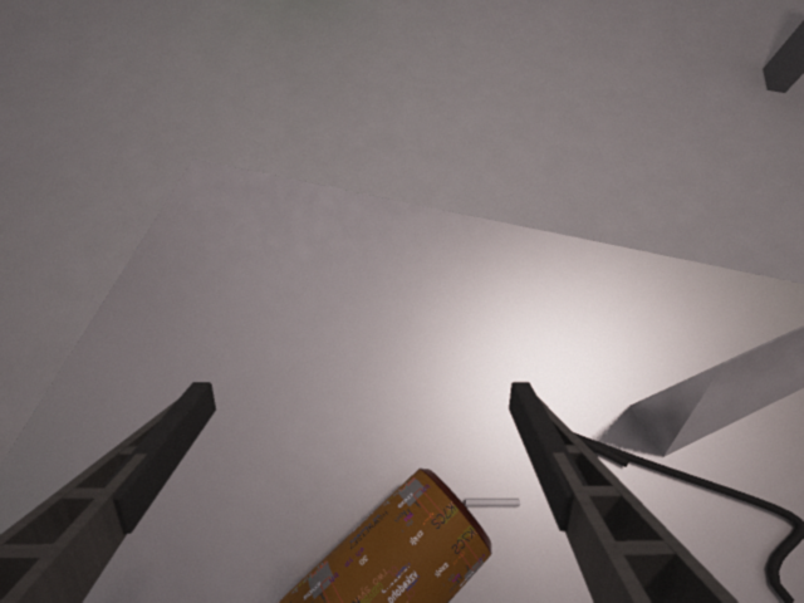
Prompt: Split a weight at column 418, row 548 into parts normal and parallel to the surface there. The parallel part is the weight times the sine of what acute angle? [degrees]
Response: 3

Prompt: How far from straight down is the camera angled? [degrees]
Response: 26

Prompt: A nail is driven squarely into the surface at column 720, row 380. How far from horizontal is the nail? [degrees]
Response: 22

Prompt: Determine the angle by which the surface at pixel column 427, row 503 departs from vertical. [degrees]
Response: 63

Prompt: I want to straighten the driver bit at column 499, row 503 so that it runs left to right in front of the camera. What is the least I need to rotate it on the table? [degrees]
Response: 0

